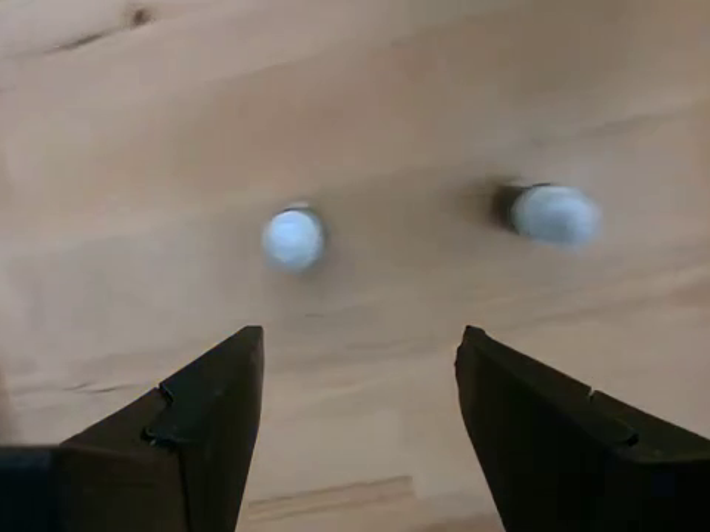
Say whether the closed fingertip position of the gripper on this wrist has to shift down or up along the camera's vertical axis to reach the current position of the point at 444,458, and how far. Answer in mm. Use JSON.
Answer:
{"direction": "down", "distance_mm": 60}

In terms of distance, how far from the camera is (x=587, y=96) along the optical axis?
167mm

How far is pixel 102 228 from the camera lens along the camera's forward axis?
0.17m

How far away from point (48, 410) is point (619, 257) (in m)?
0.23

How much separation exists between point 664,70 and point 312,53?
118 millimetres

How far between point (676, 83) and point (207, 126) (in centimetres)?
16.0

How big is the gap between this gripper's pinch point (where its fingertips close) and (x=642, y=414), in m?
0.05

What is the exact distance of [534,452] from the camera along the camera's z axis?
0.08 metres

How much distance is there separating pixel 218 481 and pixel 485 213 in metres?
0.13

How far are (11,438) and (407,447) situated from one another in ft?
0.56

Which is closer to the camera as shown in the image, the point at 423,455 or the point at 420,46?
the point at 420,46

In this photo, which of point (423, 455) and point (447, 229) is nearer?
point (447, 229)

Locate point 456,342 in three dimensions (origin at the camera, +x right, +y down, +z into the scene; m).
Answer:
(0.039, 0.029, 0.187)

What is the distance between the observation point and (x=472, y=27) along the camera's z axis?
161 millimetres

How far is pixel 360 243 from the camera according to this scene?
0.583ft

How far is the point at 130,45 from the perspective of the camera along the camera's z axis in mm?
162

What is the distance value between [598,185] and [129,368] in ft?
0.63

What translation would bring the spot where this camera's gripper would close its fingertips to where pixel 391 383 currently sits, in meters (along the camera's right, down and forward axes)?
(0.011, 0.027, 0.081)

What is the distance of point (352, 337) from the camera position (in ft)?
0.61

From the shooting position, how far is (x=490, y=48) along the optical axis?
0.534ft

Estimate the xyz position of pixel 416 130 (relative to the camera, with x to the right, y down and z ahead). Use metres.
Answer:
(0.021, -0.047, 0.168)

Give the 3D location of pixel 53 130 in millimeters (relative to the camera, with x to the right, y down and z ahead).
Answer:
(-110, -49, 167)

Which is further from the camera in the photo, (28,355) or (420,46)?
(28,355)

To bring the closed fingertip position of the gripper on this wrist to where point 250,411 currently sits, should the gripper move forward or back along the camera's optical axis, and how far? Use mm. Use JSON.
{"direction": "back", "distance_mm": 19}

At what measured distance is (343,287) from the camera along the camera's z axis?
0.18 meters
